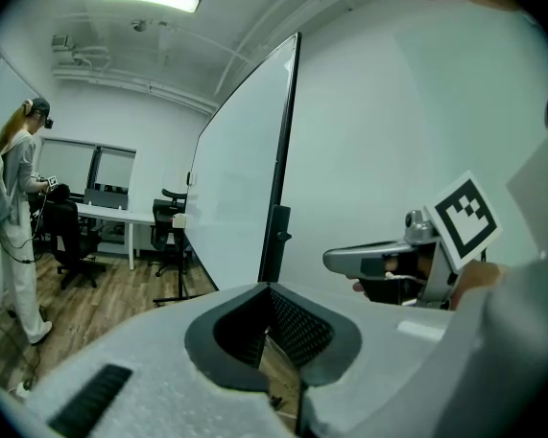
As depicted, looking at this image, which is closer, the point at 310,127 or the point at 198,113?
the point at 310,127

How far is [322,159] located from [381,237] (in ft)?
2.19

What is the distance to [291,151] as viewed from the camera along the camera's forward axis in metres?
1.28

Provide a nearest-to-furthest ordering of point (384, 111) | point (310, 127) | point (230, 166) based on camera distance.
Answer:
point (230, 166)
point (384, 111)
point (310, 127)

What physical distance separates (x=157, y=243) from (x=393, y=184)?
2.62m

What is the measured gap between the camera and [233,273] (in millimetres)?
390

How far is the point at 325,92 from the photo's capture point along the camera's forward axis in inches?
38.83

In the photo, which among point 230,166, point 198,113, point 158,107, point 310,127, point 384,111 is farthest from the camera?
point 198,113

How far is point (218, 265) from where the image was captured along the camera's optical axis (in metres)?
0.48

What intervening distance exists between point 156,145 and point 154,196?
1012mm

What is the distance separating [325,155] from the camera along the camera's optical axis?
98.8 cm

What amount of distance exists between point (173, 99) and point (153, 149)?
112.4cm

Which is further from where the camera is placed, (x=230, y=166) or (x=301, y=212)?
(x=301, y=212)

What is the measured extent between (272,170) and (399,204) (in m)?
0.72

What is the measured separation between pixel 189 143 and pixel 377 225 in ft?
10.89

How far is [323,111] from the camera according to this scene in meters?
1.01

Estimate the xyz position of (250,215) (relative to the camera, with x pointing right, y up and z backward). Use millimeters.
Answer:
(-57, 9, -356)

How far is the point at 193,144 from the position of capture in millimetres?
2546

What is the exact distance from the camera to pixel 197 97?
217.7 centimetres

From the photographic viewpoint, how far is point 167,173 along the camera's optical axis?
2.32 meters

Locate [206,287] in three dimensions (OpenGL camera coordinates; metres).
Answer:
(-0.936, -0.967, -1.821)

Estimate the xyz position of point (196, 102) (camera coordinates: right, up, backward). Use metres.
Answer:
(-1.597, 2.430, -2.258)

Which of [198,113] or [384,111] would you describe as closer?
[384,111]
